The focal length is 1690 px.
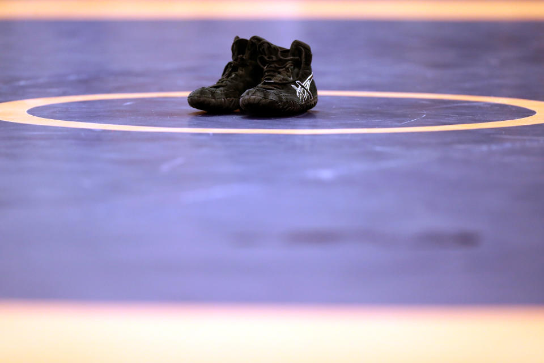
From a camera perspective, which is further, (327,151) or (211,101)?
(211,101)

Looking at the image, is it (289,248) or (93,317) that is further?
(289,248)

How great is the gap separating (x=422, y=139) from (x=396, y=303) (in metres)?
2.90

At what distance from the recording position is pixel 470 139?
5.58 meters

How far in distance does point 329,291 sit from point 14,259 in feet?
2.06

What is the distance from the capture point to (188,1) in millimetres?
40969

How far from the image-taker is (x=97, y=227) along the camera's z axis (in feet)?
11.3

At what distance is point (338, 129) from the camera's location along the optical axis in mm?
6082

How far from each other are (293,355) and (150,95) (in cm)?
628

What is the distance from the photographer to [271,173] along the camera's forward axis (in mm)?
4426

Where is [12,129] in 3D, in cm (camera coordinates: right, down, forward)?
(-93, -19, 604)

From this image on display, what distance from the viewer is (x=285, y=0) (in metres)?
39.4

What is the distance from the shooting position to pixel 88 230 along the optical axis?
134 inches

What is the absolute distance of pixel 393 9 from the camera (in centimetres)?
3200

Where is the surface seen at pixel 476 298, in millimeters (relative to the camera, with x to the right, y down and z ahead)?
(337, 192, 2785)

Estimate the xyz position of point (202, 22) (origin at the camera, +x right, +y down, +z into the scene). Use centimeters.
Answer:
(-97, -222, 2369)

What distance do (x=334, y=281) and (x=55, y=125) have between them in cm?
353

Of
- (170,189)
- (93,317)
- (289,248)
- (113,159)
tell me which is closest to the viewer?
(93,317)

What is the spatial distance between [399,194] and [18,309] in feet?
4.82

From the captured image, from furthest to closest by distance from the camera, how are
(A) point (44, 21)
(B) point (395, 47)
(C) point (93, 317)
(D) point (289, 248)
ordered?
(A) point (44, 21), (B) point (395, 47), (D) point (289, 248), (C) point (93, 317)

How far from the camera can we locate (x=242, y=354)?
245 cm

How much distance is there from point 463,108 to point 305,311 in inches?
191
